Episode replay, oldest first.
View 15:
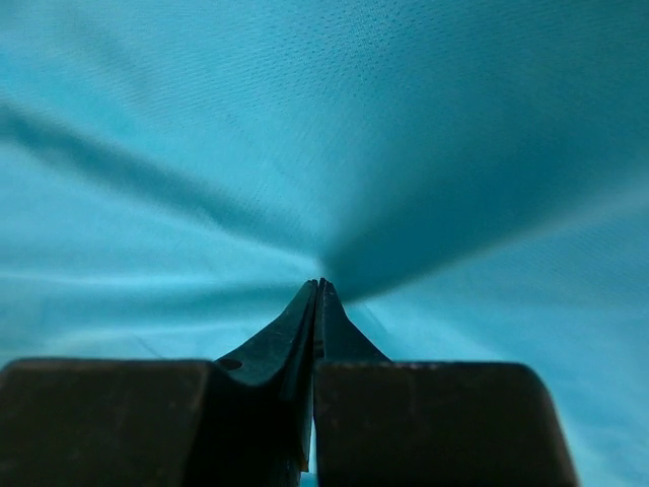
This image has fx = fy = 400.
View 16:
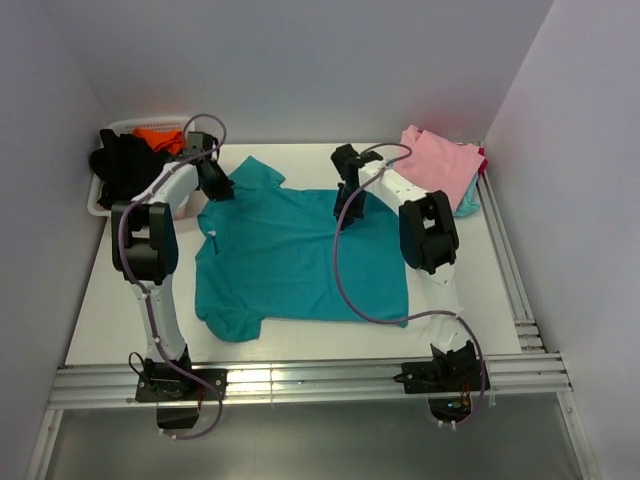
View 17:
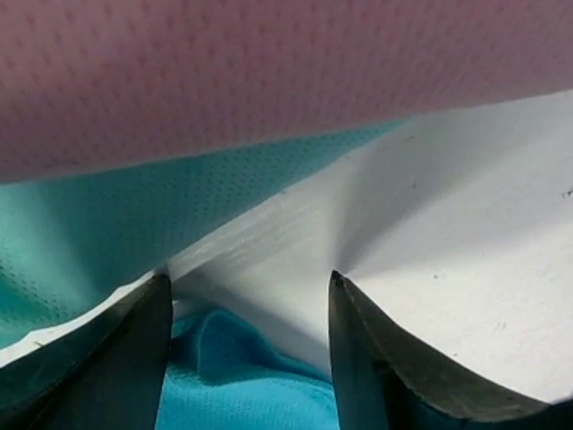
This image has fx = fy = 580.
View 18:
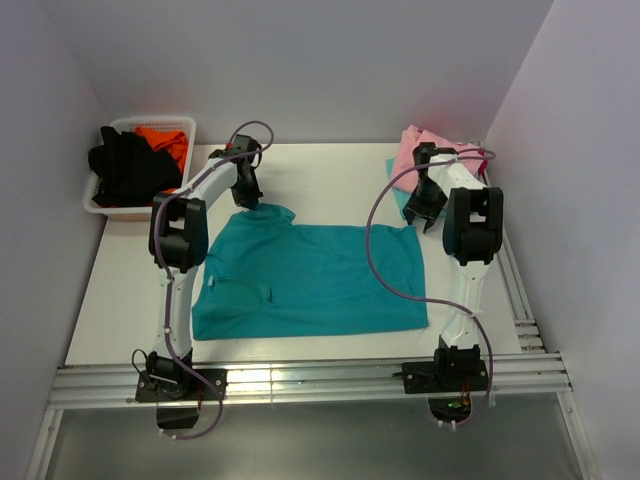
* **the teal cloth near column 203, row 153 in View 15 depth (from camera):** 129 millimetres
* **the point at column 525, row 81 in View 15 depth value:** 99 millimetres
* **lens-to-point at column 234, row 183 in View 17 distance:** 100 millimetres
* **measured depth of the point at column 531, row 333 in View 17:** 185 millimetres
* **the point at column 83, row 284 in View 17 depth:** 109 millimetres
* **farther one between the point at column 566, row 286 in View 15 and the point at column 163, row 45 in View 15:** the point at column 566, row 286 in View 15
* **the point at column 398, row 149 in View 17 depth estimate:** 125 millimetres
